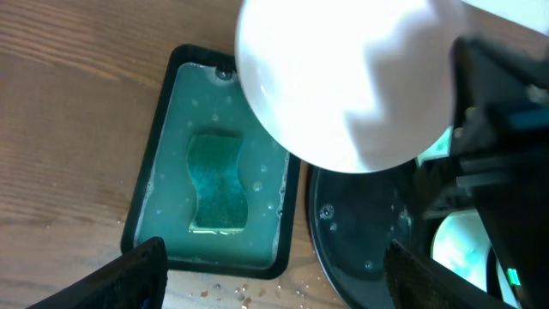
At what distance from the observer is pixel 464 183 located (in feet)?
0.395

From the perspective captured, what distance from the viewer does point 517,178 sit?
0.118 metres

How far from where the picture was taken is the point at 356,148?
0.254 meters

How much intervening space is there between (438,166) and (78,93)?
40.1 centimetres

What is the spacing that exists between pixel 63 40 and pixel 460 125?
0.451 m

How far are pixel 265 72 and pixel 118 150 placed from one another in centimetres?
22.4

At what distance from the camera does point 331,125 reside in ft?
0.845

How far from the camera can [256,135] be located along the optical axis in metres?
0.394

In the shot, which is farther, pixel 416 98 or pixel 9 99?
pixel 9 99

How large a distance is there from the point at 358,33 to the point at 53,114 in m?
0.359

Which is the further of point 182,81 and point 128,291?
point 182,81

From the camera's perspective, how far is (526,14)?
1.982ft

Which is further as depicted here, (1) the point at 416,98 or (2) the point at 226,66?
(2) the point at 226,66

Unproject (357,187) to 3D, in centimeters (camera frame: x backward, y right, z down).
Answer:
(-42.4, 12.3, 4.9)

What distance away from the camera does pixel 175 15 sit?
40.9cm

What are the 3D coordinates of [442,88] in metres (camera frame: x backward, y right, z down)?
(-0.205, 0.123, -0.049)

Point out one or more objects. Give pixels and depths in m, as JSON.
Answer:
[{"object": "wooden table", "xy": [258, 294], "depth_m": 0.360}, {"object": "green sponge", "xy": [216, 182], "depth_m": 0.344}]

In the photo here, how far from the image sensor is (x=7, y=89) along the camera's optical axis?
0.328m
